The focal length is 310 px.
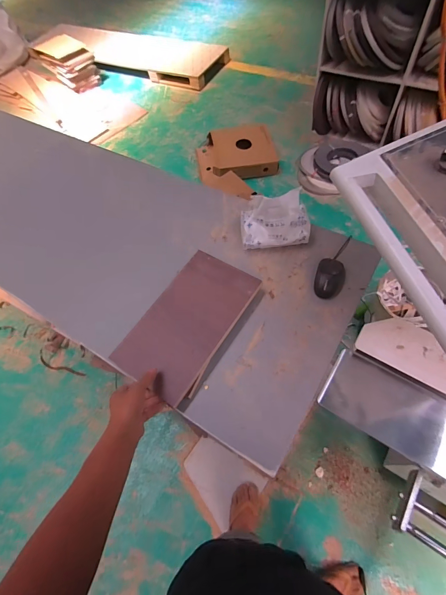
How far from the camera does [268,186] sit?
2.187 metres

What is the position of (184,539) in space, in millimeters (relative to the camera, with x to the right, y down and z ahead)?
(-153, 951, 1220)

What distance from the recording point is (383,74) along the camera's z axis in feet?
5.667

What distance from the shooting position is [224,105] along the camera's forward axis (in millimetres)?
2542

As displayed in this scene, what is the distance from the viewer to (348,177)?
47.8cm

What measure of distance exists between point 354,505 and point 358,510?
0.020 m

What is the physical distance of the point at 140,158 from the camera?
2356mm

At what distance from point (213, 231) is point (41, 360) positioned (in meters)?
1.349

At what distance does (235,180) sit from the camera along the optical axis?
66.01 inches

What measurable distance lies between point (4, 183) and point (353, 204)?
1.115 meters

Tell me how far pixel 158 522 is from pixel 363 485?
86.0 centimetres

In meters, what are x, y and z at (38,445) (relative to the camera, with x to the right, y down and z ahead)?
(-0.894, 0.719, 1.508)

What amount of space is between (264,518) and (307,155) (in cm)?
203.1

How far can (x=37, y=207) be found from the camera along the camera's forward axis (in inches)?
40.97

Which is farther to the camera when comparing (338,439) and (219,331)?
(338,439)

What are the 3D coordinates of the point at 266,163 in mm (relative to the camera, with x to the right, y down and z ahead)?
(300, -918, 2120)

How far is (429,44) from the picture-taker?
1.536m

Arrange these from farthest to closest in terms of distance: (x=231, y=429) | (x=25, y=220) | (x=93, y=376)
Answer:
(x=93, y=376) > (x=25, y=220) > (x=231, y=429)

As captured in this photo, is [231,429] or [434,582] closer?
[231,429]

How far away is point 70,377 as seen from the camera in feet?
5.352

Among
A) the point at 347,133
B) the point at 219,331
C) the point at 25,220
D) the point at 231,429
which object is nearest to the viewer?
the point at 231,429

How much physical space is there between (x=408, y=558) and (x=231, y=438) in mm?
1084

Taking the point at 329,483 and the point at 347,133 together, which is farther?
the point at 347,133
